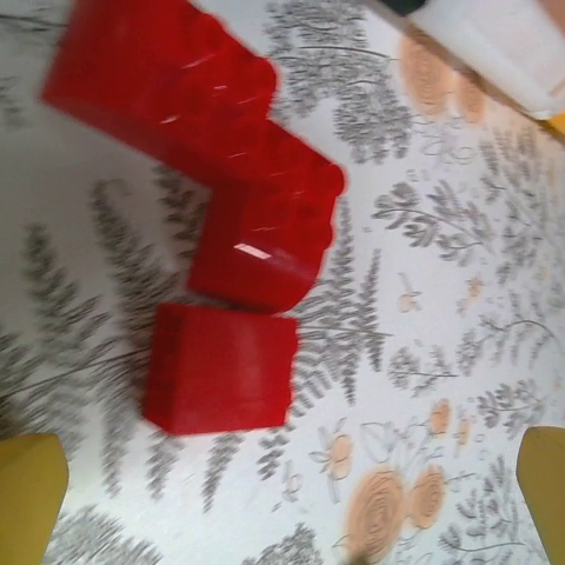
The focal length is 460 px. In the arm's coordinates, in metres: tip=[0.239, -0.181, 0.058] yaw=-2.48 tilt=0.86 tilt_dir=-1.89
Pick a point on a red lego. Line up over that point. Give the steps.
Red lego: pixel (220, 370)
Where the gripper would land: (210, 419)
Gap right in the picture ≈ 0.003 m
Gap up in the picture ≈ 0.013 m
Picture right, in the arm's axes = (cos(yaw), sin(yaw)) = (cos(-2.48), sin(-2.48)) = (-0.789, -0.614)
Picture up, in the arm's axes = (-sin(yaw), cos(yaw)) = (0.614, -0.789)
Move = gap right × picture right + gap up × picture up = 0.003 × (-0.789, -0.614) + 0.013 × (0.614, -0.789) = (0.006, -0.012) m
Goal = tip + move = (0.239, -0.181) + (0.006, -0.012) = (0.245, -0.193) m
Length of the move = √(0.006² + (-0.012)²) = 0.013 m
Lined up before the move (within 0.02 m)? 0.013 < 0.02, so yes
